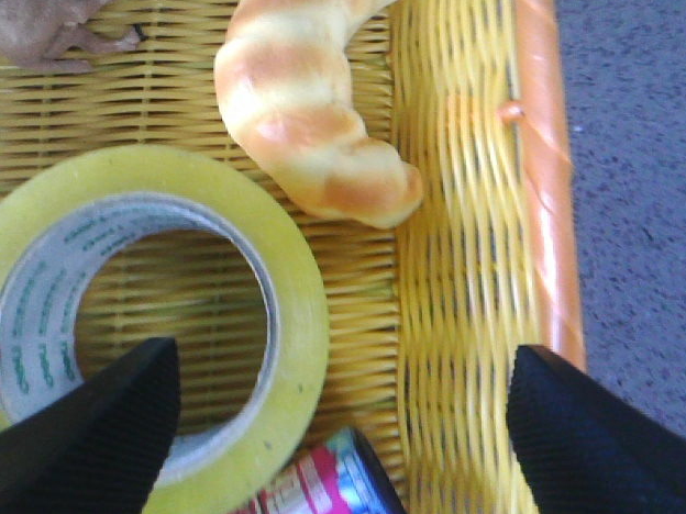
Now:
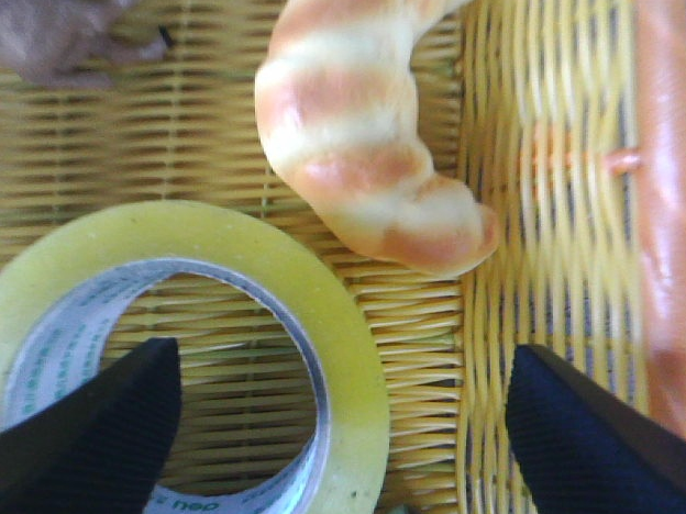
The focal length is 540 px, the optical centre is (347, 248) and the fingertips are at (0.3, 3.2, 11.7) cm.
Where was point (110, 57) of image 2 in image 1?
[90, 47]
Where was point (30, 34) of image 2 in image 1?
[22, 22]
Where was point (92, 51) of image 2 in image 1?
[75, 42]
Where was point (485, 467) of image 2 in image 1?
[420, 396]
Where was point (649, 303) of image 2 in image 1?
[534, 225]
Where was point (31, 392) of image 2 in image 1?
[19, 319]
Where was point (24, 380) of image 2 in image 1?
[13, 304]
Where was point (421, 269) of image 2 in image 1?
[359, 218]
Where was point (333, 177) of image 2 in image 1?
[280, 134]
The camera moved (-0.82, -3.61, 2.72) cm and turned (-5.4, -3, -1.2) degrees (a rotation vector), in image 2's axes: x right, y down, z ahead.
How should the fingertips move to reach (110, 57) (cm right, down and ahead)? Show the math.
Match in image 1: (90, 47)
Lens distortion: small
With the camera's turn undone = (90, 47) rotated by (5.4, 3, 1.2) degrees = (119, -13)
Parallax in y = -13 − 57 = -70 px
Pixels from centre = -13 − 248 = -261 px
Depth = (focal length × move down − pixels from centre × move ahead) / parallax = (540 × (-3.61) − (-261) × 2.72) / (-70) = (-1949.4 − (-709.92)) / (-70) = -1239.48 / (-70) = 17.7 cm
Right of the camera = (x − centre x) × depth / focal length = (110 − 347) × 17.7 / 540 = -7.8 cm
Down from the camera = (y − centre y) × depth / focal length = (57 − 248) × 17.7 / 540 = -6.3 cm
From the fingertips = (right, down, depth) − fingertips = (-7.8, -6.3, 17.7) − (0.3, 3.2, 11.7) = (-8.1, -9.5, 6.0) cm
Between the fingers? no
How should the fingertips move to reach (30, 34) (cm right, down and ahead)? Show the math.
Match in image 1: (22, 22)
Lens distortion: small
With the camera's turn undone = (22, 22) rotated by (5.4, 3, 1.2) degrees = (51, -39)
Parallax in y = -39 − 34 = -73 px
Pixels from centre = -39 − 248 = -287 px
Depth = (focal length × move down − pixels from centre × move ahead) / parallax = (540 × (-3.61) − (-287) × 2.72) / (-73) = (-1949.4 − (-780.64)) / (-73) = -1168.76 / (-73) = 16.0 cm
Right of the camera = (x − centre x) × depth / focal length = (30 − 347) × 16.0 / 540 = -9.4 cm
Down from the camera = (y − centre y) × depth / focal length = (34 − 248) × 16.0 / 540 = -6.3 cm
From the fingertips = (right, down, depth) − fingertips = (-9.4, -6.3, 16.0) − (0.3, 3.2, 11.7) = (-9.7, -9.5, 4.3) cm
Between the fingers? no
